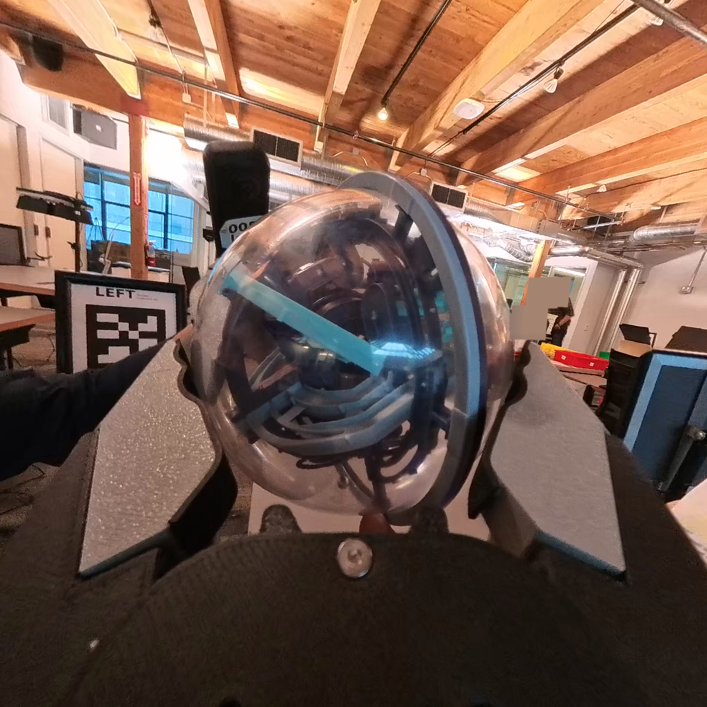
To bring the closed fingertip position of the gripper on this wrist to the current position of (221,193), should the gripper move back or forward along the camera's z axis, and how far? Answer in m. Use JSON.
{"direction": "forward", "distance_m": 0.067}

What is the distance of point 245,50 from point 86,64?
237.2cm

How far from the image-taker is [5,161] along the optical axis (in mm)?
3760

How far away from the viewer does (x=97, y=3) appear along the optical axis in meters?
2.986

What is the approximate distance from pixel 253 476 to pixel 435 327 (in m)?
0.087

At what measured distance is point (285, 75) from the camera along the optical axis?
11.848 ft

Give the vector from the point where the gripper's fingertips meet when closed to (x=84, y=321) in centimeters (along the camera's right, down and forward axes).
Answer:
(-59.8, -5.8, 50.6)

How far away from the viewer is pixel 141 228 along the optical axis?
4.440 meters

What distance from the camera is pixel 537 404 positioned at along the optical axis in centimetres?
8.8

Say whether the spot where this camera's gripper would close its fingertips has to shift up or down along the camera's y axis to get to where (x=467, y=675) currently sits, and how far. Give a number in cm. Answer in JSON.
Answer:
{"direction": "down", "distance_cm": 5.6}

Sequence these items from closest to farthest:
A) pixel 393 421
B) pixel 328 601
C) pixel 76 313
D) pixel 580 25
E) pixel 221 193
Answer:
pixel 328 601 → pixel 393 421 → pixel 221 193 → pixel 76 313 → pixel 580 25

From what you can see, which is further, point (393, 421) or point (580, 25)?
point (580, 25)

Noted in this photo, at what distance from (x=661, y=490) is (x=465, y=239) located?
0.922m

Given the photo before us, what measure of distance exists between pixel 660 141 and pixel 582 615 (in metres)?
5.575

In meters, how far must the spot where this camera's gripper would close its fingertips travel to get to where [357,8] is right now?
3.233

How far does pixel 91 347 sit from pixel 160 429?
79.6 centimetres

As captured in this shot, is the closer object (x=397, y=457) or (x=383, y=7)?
(x=397, y=457)

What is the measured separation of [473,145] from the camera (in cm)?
451.9

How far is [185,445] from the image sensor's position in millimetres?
74

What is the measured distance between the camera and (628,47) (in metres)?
2.522

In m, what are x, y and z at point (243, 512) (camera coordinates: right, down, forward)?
(-0.548, 0.788, 1.474)

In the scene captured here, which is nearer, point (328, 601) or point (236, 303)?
point (328, 601)

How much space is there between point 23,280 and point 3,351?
1.941ft

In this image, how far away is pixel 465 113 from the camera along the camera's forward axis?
3.064 m

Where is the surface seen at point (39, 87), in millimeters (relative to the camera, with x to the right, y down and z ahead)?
(-4064, -3435, 3836)

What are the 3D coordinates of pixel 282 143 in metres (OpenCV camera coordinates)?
(-0.958, -2.839, 4.009)

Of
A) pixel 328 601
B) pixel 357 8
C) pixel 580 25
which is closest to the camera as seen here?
pixel 328 601
